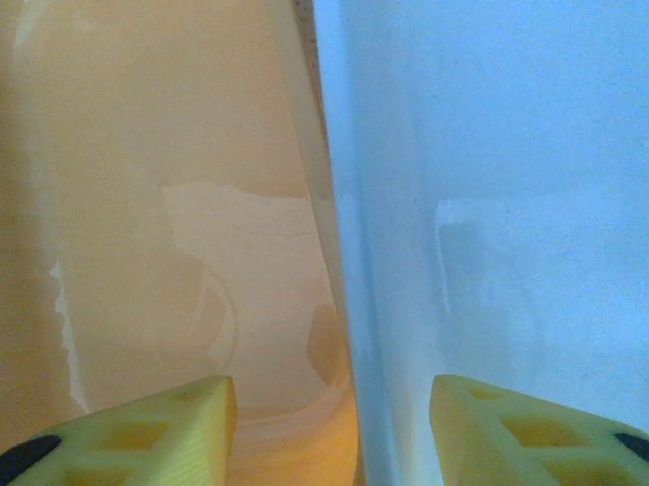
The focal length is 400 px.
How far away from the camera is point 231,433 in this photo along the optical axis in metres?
0.09

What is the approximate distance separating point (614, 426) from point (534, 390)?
0.06 m

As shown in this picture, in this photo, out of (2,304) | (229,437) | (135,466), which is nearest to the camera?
(135,466)

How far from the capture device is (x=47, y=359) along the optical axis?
166mm

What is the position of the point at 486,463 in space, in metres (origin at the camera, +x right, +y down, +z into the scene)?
(0.026, 0.035, 0.064)

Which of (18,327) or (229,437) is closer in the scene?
(229,437)

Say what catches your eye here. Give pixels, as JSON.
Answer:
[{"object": "white tub", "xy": [487, 203]}]

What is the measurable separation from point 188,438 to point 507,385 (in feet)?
0.31

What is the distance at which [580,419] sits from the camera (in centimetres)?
6.7

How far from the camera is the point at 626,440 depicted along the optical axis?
0.199 ft

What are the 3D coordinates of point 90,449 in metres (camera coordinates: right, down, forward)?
(-0.036, 0.031, 0.060)

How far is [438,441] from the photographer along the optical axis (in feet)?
0.29

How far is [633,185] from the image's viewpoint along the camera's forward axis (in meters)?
0.12

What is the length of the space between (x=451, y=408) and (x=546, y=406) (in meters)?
0.02

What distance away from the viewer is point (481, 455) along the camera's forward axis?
0.07m

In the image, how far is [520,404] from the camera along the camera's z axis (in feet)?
0.24

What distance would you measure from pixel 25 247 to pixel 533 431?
0.19 meters

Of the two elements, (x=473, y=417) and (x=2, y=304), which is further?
(x=2, y=304)
